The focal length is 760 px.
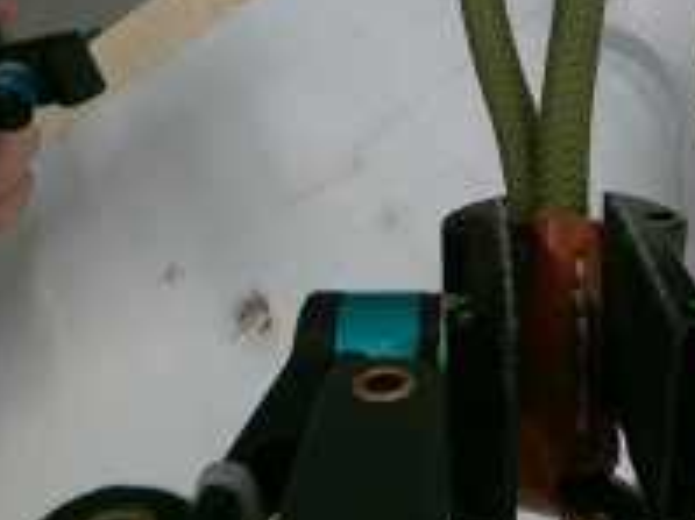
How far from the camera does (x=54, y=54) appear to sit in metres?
0.26

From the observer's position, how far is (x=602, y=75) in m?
0.32

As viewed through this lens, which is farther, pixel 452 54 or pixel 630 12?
pixel 452 54

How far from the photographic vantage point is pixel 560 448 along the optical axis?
3.65 inches

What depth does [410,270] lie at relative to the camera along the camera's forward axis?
1.049 ft

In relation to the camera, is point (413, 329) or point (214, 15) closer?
point (413, 329)

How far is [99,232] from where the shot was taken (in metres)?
0.41

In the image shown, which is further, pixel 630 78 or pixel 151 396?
pixel 151 396

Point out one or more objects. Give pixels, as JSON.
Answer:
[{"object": "keychain strap", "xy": [543, 78]}]

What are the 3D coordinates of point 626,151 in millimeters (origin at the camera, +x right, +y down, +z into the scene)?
(115, -45, 298)

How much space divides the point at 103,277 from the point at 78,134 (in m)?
0.10

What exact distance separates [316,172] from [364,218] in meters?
0.04

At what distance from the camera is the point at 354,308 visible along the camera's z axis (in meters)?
0.09

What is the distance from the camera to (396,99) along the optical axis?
363mm

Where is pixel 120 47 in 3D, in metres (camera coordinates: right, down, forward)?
(-0.137, -0.132, 0.492)

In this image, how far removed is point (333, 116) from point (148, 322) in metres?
0.13

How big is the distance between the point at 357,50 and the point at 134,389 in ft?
0.63

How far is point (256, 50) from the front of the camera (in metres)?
0.42
